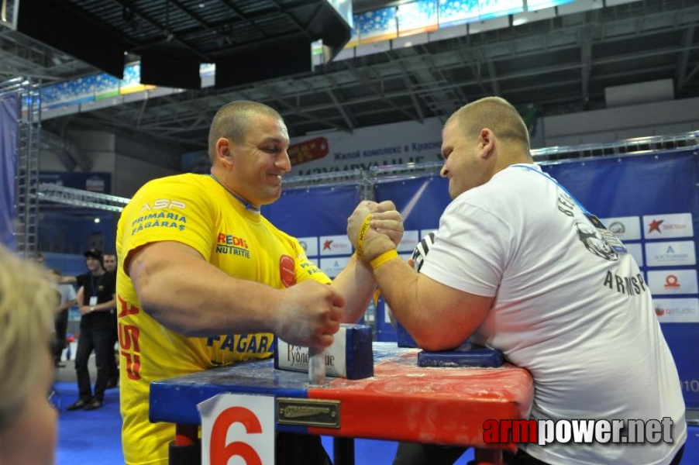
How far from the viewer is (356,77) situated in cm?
1066

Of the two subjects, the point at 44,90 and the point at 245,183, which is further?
the point at 44,90

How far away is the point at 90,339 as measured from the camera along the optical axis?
18.2 ft

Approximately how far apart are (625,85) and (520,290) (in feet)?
37.3

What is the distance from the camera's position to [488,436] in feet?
2.36

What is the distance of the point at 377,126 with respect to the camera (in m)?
13.0

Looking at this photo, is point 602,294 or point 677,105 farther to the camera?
point 677,105

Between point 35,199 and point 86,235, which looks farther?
point 86,235

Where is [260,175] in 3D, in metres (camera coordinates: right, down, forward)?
(-0.28, -0.18, 1.58)

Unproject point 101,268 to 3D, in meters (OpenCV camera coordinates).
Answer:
(-2.92, 0.42, 5.96)

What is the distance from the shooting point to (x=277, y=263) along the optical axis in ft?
5.20

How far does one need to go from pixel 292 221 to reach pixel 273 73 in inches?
64.8

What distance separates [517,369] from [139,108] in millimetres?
13382

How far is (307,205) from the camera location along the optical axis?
527 cm

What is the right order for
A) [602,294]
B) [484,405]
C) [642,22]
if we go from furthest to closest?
[642,22] → [602,294] → [484,405]

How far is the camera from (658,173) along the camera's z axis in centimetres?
412

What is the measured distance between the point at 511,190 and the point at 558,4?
5633 mm

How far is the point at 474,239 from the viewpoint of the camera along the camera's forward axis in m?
1.12

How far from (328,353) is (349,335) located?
0.05 meters

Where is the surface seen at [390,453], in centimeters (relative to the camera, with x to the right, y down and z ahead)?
(30, 163, 373)

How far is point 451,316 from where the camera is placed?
3.63 feet

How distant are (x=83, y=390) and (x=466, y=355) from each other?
17.7ft

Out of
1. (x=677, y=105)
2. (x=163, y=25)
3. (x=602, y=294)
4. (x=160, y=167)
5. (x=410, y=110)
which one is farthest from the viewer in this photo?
(x=160, y=167)
